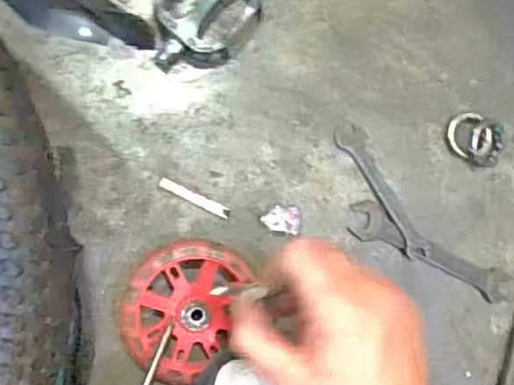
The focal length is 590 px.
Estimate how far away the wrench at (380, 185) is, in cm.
45.7
